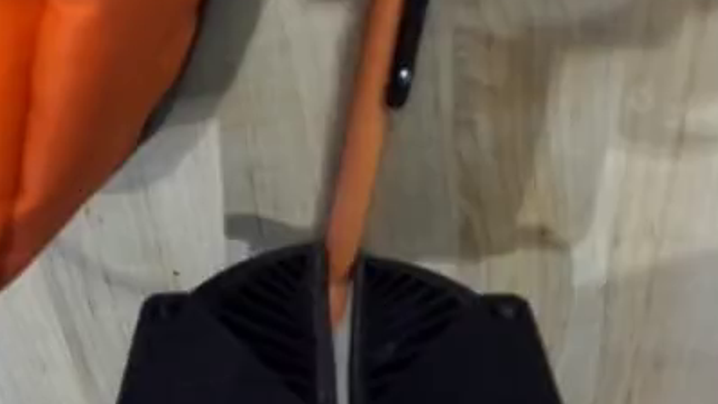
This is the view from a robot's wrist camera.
<question>Depth difference? the orange pen at (x=367, y=100) vs. pixel (x=27, y=9).
(A) 16.5 centimetres
(B) 10.4 centimetres</question>
<answer>B</answer>
<question>Please report the distance between the lens and pixel (x=352, y=44).
(A) 63.9 centimetres
(B) 18.1 centimetres
(C) 120.0 centimetres
(D) 34.0 centimetres</question>
<answer>B</answer>
<question>Find the distance between pixel (x=239, y=156) and the camera.
(A) 9.8 centimetres
(B) 19.6 centimetres</question>
<answer>B</answer>
